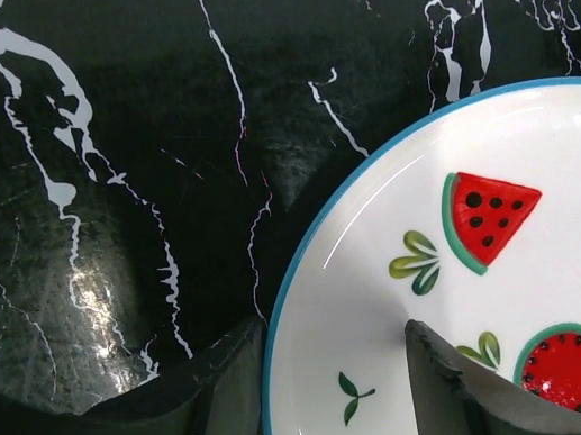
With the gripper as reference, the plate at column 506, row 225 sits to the right.
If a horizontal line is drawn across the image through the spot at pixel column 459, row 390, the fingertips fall above it.
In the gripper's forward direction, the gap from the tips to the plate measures 3.2cm.
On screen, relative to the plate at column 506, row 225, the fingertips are lower.
